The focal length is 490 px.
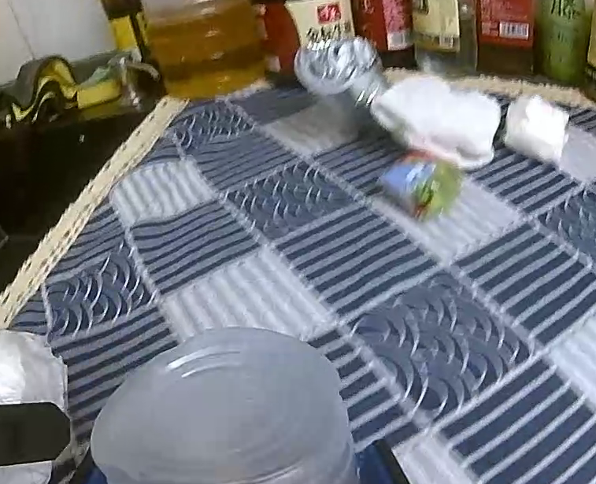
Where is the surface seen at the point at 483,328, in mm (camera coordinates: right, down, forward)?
(94, 40, 230)

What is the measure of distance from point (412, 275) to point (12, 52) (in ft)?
2.36

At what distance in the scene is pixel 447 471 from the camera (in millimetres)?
177

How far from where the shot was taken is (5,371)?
134 millimetres

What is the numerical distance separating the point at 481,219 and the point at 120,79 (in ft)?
1.40

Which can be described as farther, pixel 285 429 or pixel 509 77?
pixel 509 77

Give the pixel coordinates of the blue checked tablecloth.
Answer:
[554, 314]

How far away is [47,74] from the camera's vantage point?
1.872 feet

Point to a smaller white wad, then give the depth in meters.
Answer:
(540,126), 0.318 meters

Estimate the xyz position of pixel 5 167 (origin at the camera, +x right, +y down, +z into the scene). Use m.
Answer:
(-0.426, -0.130, 0.624)

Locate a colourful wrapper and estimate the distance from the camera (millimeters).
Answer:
(420,184), 289 millimeters

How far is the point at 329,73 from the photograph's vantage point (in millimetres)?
325

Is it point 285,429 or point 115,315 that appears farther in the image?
point 115,315

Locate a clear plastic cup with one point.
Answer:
(231, 441)

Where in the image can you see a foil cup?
(339, 71)

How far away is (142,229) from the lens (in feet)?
1.08

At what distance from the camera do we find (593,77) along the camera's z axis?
1.291 feet

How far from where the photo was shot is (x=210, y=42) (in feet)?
1.54

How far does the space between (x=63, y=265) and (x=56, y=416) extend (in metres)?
0.21

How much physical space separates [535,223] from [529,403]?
13.2cm

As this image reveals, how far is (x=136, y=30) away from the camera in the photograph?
0.52m

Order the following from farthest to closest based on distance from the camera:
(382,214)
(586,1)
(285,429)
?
(586,1) > (382,214) > (285,429)
